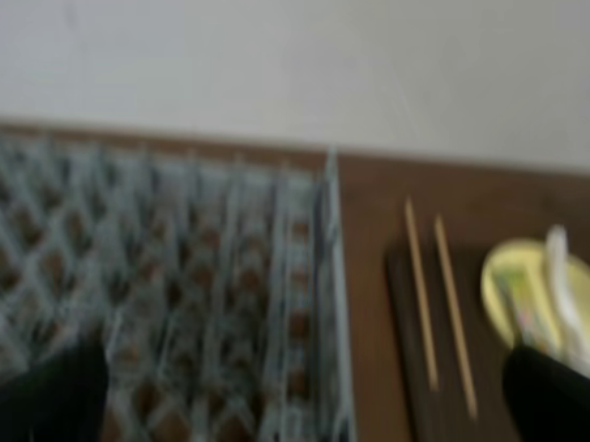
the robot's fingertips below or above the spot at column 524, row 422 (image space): above
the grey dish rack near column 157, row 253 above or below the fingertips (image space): above
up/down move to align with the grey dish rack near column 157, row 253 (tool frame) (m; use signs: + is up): -0.18
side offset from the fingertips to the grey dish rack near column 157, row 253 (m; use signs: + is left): 0.17
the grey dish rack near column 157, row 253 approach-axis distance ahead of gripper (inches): 13
